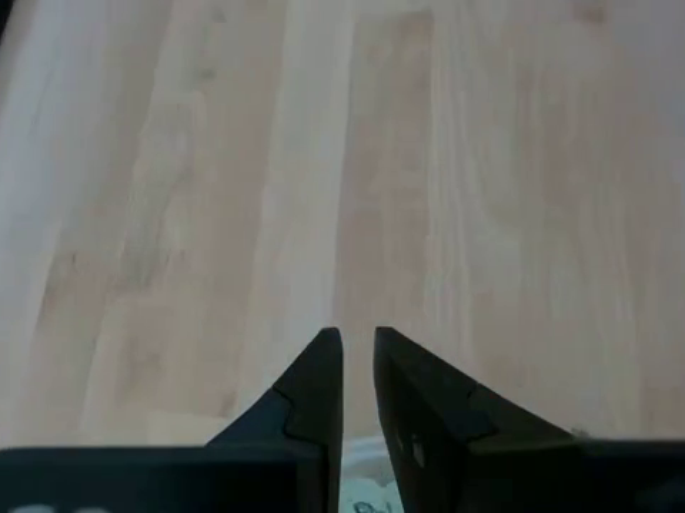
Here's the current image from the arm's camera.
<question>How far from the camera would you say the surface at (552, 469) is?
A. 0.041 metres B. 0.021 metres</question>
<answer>A.</answer>
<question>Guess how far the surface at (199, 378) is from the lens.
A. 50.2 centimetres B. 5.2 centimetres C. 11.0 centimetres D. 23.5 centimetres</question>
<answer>D.</answer>
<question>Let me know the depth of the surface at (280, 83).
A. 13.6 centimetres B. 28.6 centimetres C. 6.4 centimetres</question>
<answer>B.</answer>
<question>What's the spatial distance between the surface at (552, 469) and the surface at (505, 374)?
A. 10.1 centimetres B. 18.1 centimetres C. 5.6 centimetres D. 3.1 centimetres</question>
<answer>B.</answer>
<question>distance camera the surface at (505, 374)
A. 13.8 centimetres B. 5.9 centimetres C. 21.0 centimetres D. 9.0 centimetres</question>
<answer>C.</answer>
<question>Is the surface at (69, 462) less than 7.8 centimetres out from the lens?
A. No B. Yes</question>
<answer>B.</answer>
